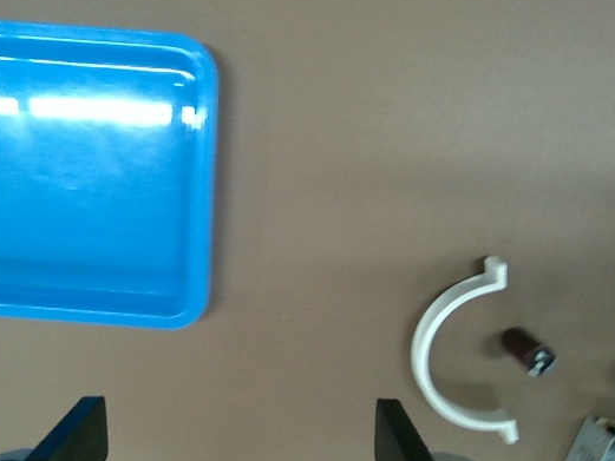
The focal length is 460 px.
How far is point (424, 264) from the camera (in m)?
0.45
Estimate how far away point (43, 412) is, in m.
0.49
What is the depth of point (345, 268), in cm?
45.2
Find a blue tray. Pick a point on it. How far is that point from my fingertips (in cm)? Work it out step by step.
Where the fingertips would meet: pixel (240, 424), depth ≈ 16.4 cm
Blue tray: pixel (51, 149), depth ≈ 42.6 cm
Ahead = object depth − fingertip depth = 42.6 − 16.4 = 26.2 cm
Right of the fingertips ≈ -19.4 cm
Down from the fingertips ≈ -15.8 cm
Straight-line distance = √(ahead² + right² + down²) = √(26.2² + (-19.4)² + (-15.8)²) = 36.2 cm
